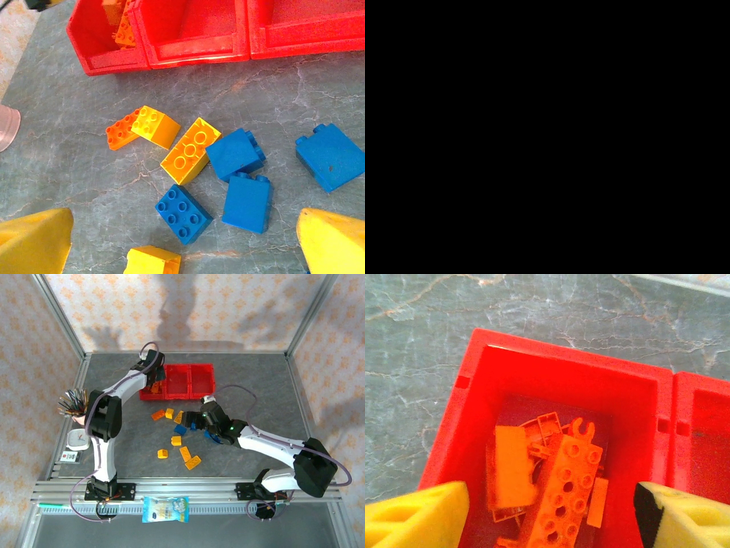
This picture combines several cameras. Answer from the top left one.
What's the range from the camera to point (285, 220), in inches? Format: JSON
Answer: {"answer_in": 7.3}
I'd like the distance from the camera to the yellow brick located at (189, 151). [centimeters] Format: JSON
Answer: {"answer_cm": 22.7}
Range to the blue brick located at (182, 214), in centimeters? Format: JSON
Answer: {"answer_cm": 20.8}
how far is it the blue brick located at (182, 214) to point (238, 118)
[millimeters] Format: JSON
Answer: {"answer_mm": 111}
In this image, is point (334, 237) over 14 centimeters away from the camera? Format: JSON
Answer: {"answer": false}
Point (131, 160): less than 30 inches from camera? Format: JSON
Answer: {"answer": true}
